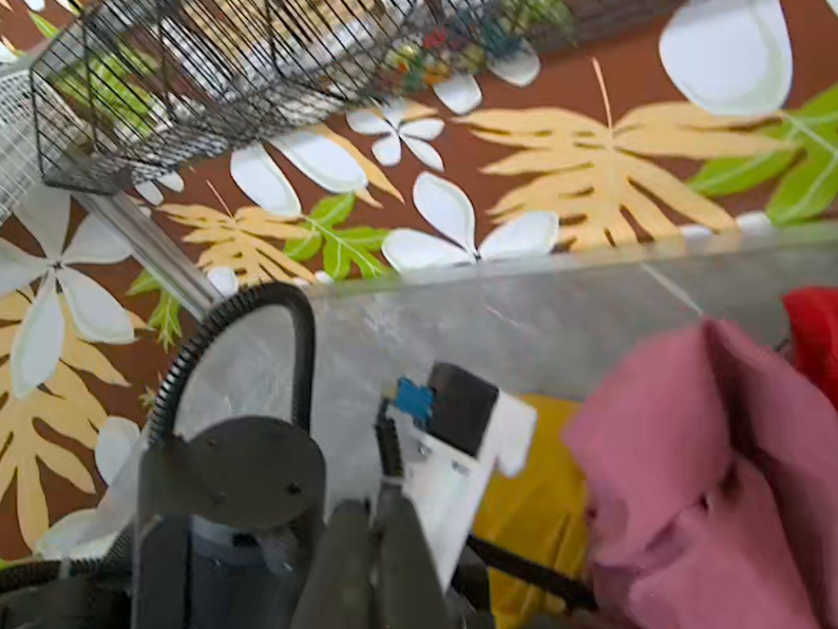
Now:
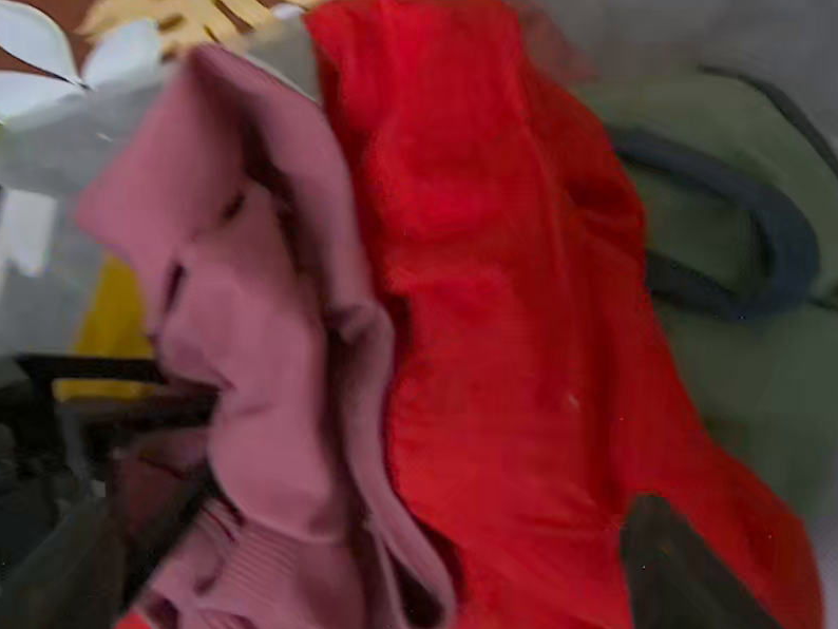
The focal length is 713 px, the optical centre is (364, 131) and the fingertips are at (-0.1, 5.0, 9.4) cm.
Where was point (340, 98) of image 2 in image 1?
[824, 385]
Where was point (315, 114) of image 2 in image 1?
[822, 407]
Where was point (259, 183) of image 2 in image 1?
[749, 461]
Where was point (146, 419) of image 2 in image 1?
out of view
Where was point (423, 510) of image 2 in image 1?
out of view
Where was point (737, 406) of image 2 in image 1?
out of view
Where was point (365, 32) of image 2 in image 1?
out of view
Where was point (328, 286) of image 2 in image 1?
[825, 600]
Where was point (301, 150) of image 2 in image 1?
[805, 445]
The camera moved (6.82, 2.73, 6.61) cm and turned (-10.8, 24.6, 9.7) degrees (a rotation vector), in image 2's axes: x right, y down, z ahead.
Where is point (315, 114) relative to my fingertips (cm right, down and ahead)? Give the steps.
In image 1: (822, 407)
Lens distortion: small
Corrected for the turn = (822, 407) rotated by (10.8, -24.6, -9.7) degrees = (477, 189)
Disparity in x = 477 - 315 = 162 px
Pixels from centre = 477 - 364 = 113 px
Depth = (focal length * move right - pixels from centre * move ahead) / disparity = (713 * 6.82 - 113 * 6.61) / 162 = (4862.66 - 746.93) / 162 = 4115.73 / 162 = 25.4 cm
Right of the camera = (x - centre x) * depth / focal length = (315 - 364) * 25.4 / 713 = -1.7 cm
Down from the camera = (y - centre y) * depth / focal length = (114 - 131) * 25.4 / 713 = -0.6 cm
From the fingertips = (right, down, depth) - fingertips = (-1.7, -0.6, 25.4) - (-0.1, 5.0, 9.4) = (-1.6, -5.6, 16.0) cm
If I closed now, would that point be between the fingertips? no
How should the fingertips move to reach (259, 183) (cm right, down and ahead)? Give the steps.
In image 1: (749, 461)
Lens distortion: small
Corrected for the turn = (749, 461) rotated by (10.8, -24.6, -9.7) degrees = (431, 246)
Disparity in x = 431 - 259 = 172 px
Pixels from centre = 431 - 364 = 67 px
Depth = (focal length * move right - pixels from centre * move ahead) / disparity = (713 * 6.82 - 67 * 6.61) / 172 = (4862.66 - 442.87) / 172 = 4419.79 / 172 = 25.7 cm
Right of the camera ≈ -3.8 cm
Down from the camera ≈ 1.7 cm
From the fingertips = (right, down, depth) - fingertips = (-3.8, 1.7, 25.7) - (-0.1, 5.0, 9.4) = (-3.7, -3.3, 16.3) cm
If I closed now, would that point be between the fingertips? no
